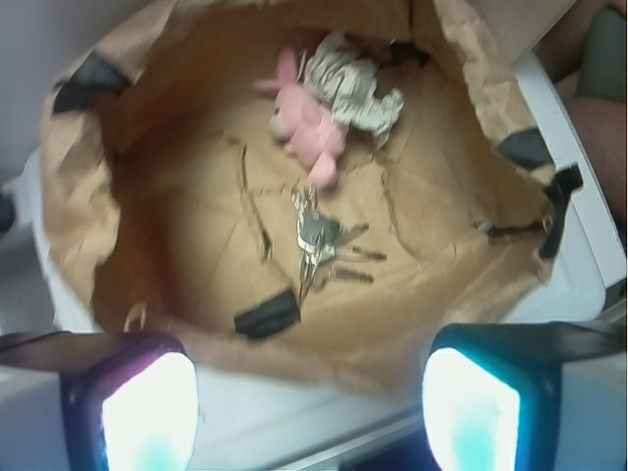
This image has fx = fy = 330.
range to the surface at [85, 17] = 7.2 in
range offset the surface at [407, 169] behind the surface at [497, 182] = 1.5 in
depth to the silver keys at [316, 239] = 9.6 in
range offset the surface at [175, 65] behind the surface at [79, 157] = 2.6 in
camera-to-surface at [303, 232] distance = 9.7 in
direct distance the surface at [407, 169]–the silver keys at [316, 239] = 3.6 in
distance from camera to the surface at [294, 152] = 9.6 in
